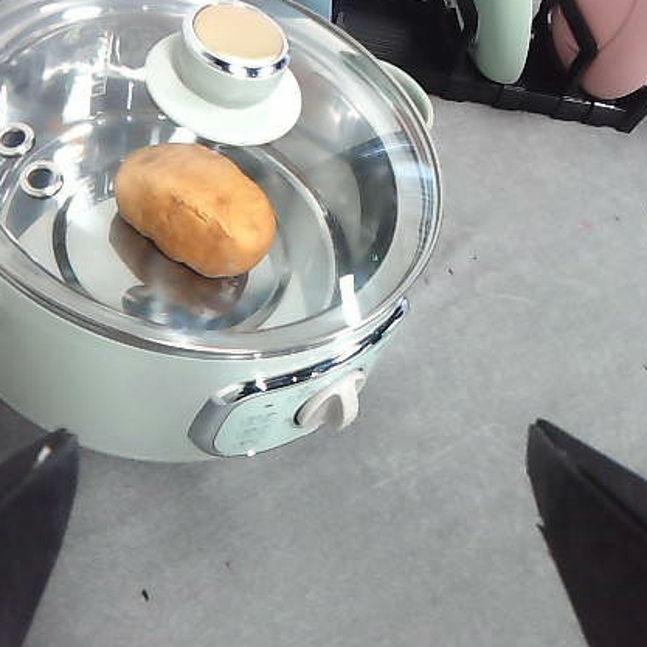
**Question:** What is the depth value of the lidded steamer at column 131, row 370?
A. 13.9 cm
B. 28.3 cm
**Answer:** B. 28.3 cm

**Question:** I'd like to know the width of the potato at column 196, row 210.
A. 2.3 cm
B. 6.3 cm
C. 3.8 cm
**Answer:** B. 6.3 cm

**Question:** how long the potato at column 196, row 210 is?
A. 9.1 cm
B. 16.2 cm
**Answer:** A. 9.1 cm

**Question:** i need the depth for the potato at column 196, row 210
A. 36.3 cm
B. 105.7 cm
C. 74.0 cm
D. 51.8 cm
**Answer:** A. 36.3 cm

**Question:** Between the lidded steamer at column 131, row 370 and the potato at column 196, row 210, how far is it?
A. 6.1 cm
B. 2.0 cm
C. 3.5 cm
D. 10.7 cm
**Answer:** D. 10.7 cm

